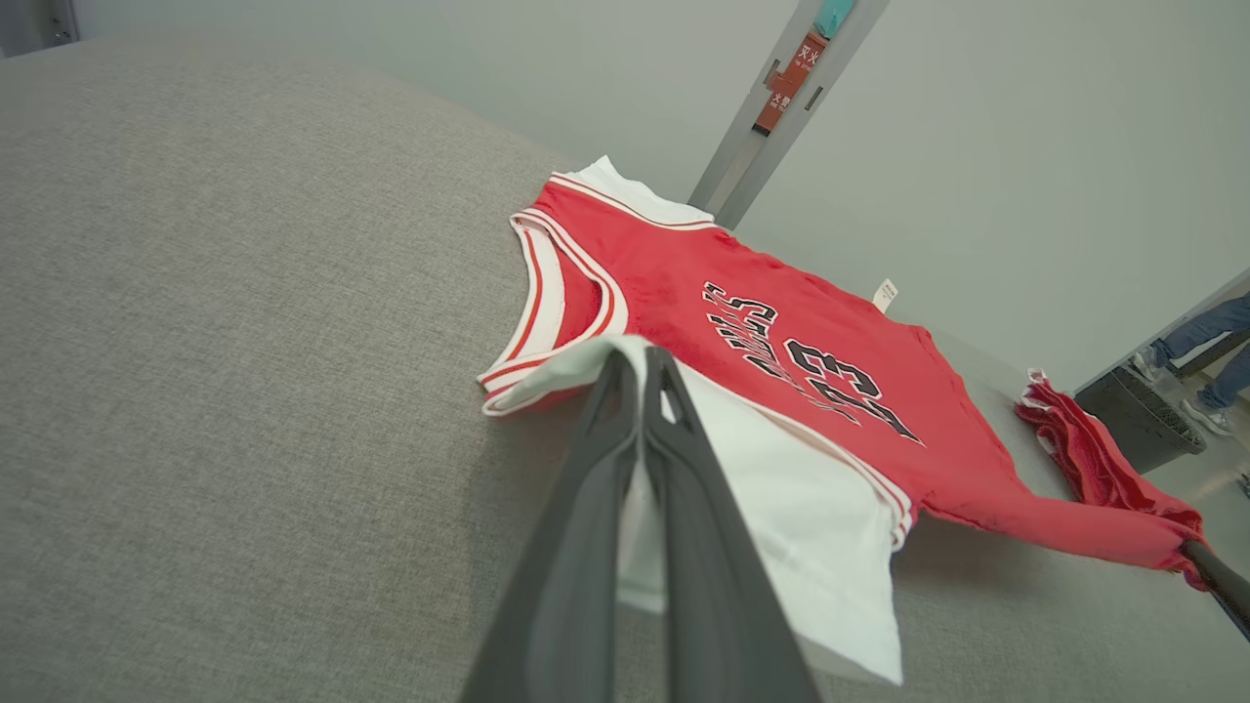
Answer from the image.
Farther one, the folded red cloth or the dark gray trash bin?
the dark gray trash bin
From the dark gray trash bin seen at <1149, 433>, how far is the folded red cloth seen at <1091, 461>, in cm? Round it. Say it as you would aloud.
one hundred one centimetres
